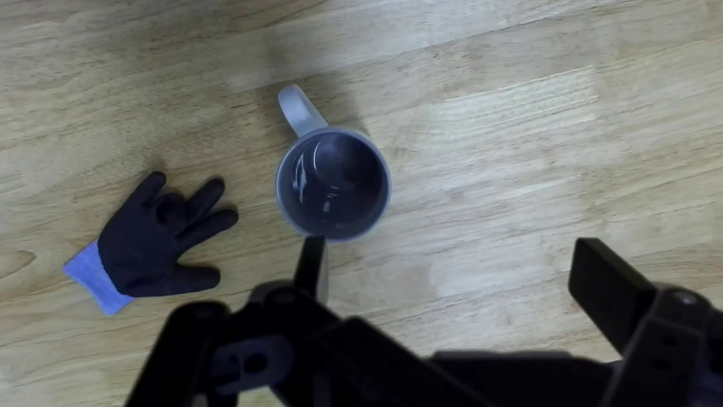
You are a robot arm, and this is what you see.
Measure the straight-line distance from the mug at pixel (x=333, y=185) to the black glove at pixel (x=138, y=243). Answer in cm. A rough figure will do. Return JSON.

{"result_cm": 20}

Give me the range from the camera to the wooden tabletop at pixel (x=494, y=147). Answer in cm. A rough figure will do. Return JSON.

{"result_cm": 45}

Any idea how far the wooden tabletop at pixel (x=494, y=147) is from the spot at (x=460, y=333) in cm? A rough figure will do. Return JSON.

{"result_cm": 21}

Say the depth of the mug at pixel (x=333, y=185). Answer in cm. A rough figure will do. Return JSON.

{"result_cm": 45}

